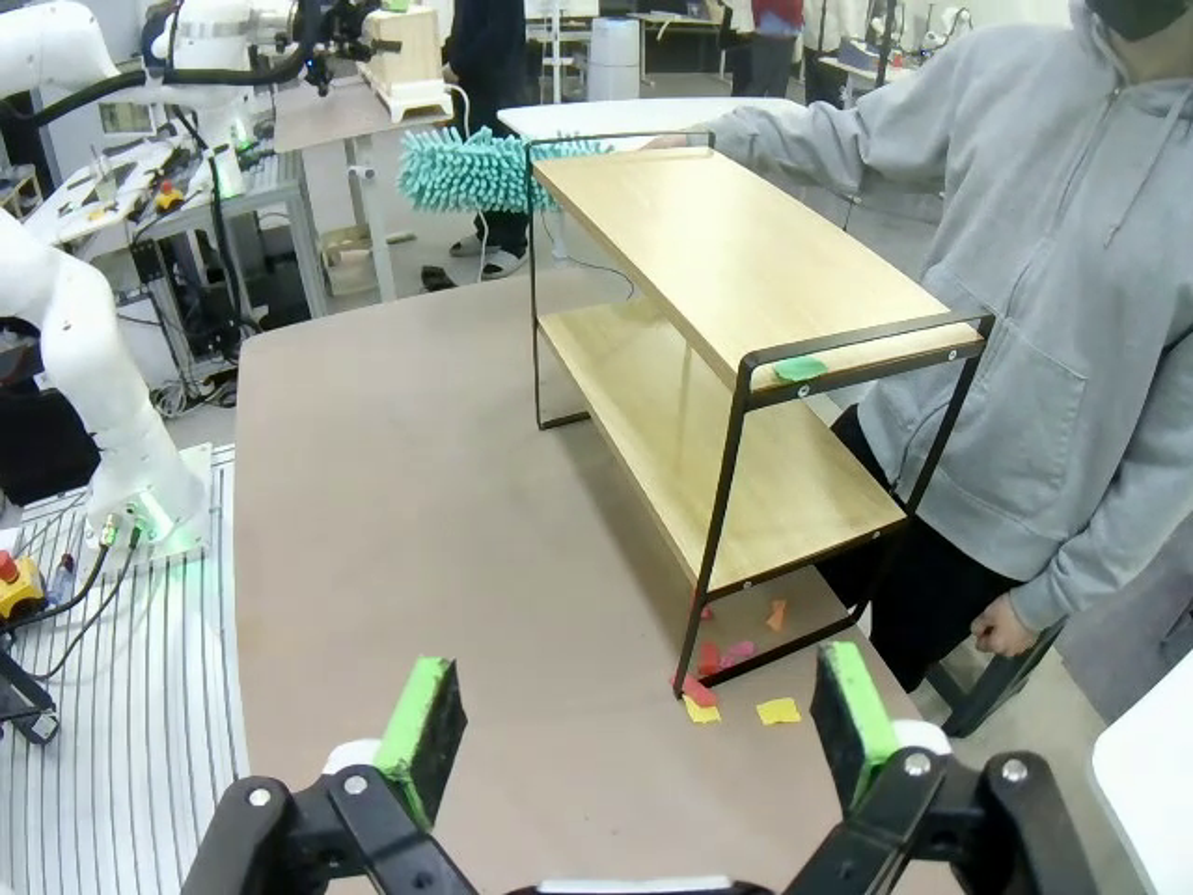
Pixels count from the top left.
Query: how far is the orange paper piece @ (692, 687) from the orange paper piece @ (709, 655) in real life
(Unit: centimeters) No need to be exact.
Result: 4 cm
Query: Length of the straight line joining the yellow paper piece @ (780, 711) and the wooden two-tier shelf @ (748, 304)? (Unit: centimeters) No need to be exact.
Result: 37 cm
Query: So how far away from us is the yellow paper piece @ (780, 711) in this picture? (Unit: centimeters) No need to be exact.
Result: 56 cm
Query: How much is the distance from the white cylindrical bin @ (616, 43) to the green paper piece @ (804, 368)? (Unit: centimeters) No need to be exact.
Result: 473 cm
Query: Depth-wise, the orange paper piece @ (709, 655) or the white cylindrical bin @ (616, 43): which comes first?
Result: the orange paper piece
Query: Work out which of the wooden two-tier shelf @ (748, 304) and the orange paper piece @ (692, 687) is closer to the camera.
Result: the wooden two-tier shelf
